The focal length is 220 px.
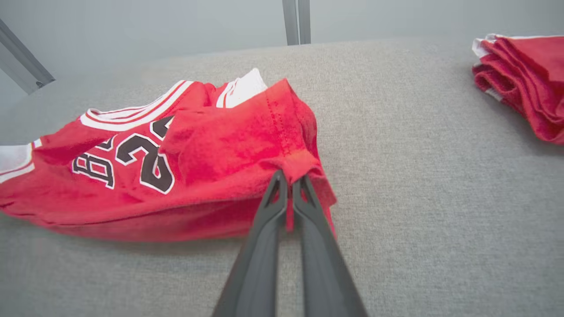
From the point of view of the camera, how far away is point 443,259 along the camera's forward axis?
15.2 cm

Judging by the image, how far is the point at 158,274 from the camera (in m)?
0.173

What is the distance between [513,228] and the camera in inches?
6.14

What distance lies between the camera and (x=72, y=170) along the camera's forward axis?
8.82 inches

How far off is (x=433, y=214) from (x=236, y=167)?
6.16 inches

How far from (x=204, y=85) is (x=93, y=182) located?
0.171 meters

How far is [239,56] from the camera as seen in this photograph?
0.398m

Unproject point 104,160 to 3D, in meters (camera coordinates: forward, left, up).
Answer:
(0.220, 0.183, -0.003)

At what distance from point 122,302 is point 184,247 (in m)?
0.063

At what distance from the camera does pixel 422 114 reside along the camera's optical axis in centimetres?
23.3

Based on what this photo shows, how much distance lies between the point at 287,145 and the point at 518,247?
184 mm

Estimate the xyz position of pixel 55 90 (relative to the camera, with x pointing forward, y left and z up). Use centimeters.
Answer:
(42.3, 46.4, 13.9)

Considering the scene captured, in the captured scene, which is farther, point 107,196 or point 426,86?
point 426,86

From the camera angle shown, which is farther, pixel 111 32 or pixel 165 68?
pixel 111 32

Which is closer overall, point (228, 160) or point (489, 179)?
point (228, 160)

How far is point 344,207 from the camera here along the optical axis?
0.181 meters

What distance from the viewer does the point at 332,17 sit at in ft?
2.052
